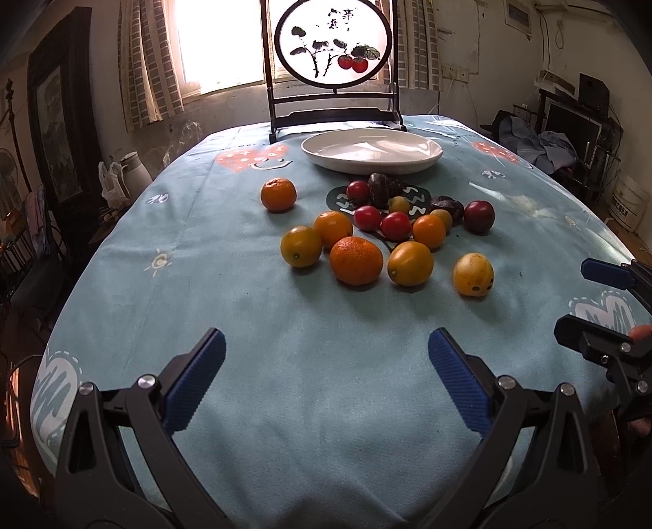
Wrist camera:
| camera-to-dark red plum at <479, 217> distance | 24.5 centimetres |
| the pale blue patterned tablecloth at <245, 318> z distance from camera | 18.9 centimetres |
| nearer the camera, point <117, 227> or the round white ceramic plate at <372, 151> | Point <117, 227> |
